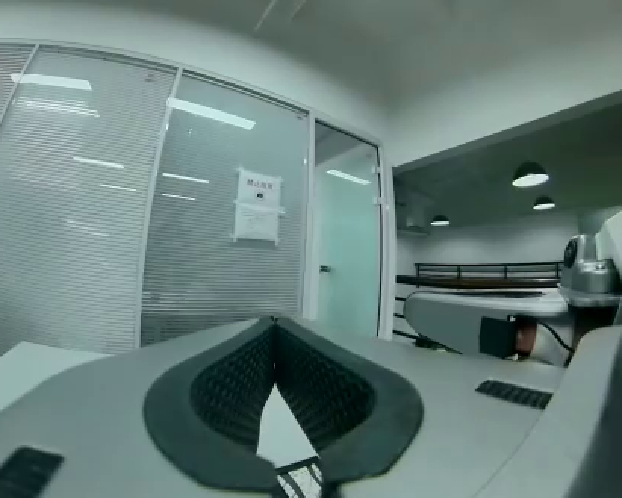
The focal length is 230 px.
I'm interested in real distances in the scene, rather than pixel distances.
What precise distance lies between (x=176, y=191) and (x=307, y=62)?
6.044ft

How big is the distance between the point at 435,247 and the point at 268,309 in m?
6.179

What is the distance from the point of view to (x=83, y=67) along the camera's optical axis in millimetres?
754

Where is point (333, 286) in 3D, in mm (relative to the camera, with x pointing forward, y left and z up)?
(2985, -294, -487)

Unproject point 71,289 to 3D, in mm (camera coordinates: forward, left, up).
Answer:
(884, 1313, -295)

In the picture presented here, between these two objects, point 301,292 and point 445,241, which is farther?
point 445,241

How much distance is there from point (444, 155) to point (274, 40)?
6.869ft

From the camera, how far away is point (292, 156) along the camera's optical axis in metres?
1.750

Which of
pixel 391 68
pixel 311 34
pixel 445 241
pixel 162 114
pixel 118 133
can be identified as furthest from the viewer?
pixel 445 241

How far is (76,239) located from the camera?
2.931ft

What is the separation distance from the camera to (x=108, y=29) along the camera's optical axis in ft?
2.563

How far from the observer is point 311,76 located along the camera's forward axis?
6.130 ft

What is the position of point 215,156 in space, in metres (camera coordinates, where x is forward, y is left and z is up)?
(1.373, 0.640, 0.622)

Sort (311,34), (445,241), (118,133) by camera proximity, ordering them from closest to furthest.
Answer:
(118,133) < (311,34) < (445,241)

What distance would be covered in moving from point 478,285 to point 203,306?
226.4 centimetres

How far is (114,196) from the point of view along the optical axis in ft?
3.313

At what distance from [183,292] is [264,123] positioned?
1.379 meters

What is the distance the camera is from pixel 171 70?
44.36 inches

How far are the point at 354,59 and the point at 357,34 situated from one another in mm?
349

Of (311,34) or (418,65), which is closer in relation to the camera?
(311,34)

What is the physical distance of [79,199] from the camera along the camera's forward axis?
2.907ft

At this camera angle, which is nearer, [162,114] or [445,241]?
[162,114]

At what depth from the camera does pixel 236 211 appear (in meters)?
1.484
